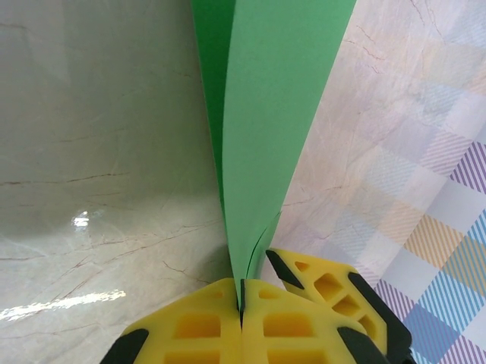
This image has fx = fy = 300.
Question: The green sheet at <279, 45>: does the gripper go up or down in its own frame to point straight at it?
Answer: up

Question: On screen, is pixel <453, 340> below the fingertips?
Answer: yes

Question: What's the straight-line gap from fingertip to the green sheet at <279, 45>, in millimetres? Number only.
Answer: 83

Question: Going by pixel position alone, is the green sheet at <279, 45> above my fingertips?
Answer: yes

